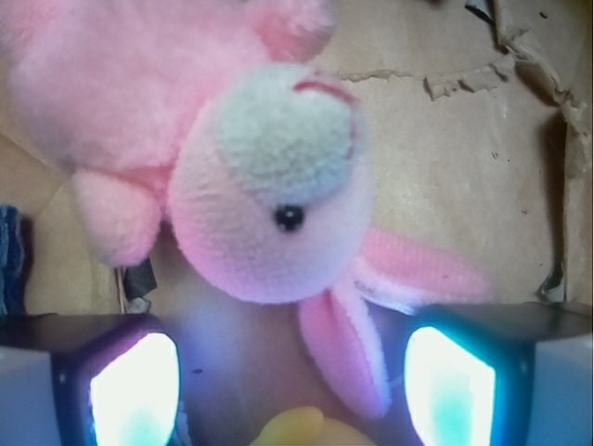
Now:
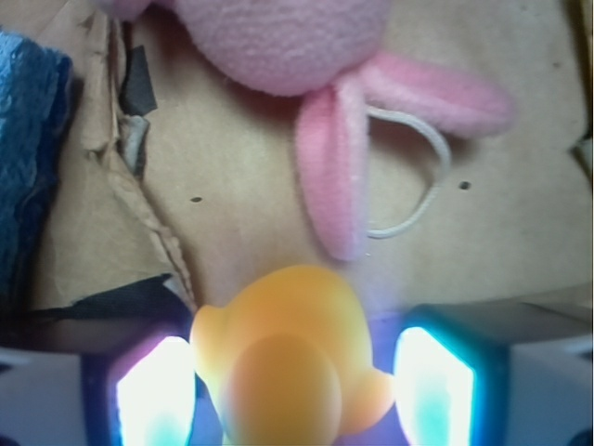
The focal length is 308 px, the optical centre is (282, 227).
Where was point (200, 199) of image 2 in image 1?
[201, 370]
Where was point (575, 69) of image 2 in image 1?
[544, 211]
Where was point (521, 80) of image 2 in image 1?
[491, 232]
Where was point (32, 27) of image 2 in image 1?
[24, 199]
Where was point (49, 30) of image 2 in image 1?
[42, 204]
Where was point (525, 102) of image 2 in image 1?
[495, 253]
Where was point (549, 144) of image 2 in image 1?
[518, 289]
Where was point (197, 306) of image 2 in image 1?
out of view
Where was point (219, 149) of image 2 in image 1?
[217, 323]
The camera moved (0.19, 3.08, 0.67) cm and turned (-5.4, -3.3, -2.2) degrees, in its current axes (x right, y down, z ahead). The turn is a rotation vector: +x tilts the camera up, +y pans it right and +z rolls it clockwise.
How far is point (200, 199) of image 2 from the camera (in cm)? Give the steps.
Same point in image 1: (201, 370)
Lens distortion: small
Without the rotation = (201, 370) rotated by (5.4, 3.3, 2.2) degrees = (218, 332)
Parallax in y = 332 − 199 = 133 px
Pixels from centre = 332 − 227 = 105 px
Depth = (focal length × move down − pixels from centre × move ahead) / parallax = (308 × 3.08 − 105 × 0.67) / 133 = (948.64 − 70.35) / 133 = 878.29 / 133 = 6.6 cm
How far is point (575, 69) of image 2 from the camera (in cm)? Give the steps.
Same point in image 1: (544, 211)
Lens distortion: too large to triangulate
Estimated depth ≈ 6.6 cm
